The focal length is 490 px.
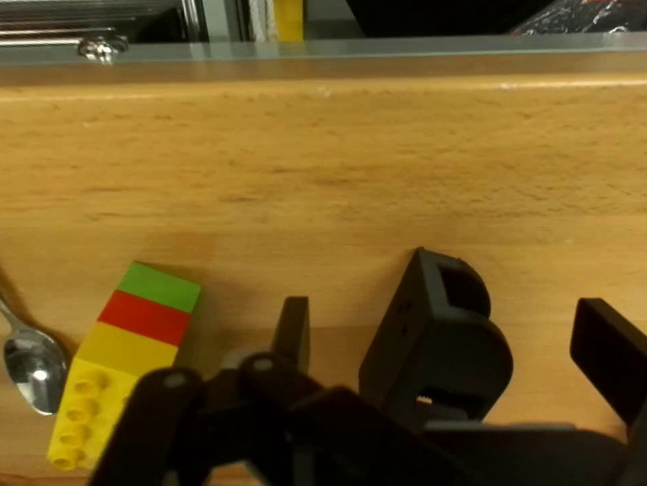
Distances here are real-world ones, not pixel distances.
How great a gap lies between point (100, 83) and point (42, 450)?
232mm

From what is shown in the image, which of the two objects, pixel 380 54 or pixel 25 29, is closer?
pixel 380 54

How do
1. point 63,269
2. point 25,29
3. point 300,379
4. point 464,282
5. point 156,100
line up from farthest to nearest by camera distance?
point 25,29 → point 63,269 → point 464,282 → point 156,100 → point 300,379

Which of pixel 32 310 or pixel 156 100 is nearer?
pixel 156 100

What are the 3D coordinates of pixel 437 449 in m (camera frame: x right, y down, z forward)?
(0.018, 0.033, 0.078)

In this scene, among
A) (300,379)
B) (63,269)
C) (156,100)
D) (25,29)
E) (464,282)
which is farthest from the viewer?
(25,29)

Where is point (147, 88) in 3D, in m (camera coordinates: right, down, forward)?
(-0.062, -0.055, 0.180)

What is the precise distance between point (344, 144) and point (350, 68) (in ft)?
0.096

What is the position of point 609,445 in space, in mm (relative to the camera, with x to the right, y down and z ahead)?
(53, 37, 88)

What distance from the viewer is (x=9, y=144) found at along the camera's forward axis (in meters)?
0.191

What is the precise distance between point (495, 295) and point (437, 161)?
0.074 meters

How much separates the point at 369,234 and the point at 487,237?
0.050 meters

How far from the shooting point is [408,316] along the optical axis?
0.642 ft

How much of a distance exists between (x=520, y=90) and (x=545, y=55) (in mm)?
37

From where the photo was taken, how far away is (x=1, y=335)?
248 millimetres

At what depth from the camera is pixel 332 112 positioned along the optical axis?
17.9cm

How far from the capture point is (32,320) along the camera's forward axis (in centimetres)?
24.0

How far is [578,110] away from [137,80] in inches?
6.32

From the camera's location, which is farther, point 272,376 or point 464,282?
point 464,282

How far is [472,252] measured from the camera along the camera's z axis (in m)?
0.210

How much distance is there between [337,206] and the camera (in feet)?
0.659

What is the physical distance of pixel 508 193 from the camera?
0.194m

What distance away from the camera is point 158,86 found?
180 mm
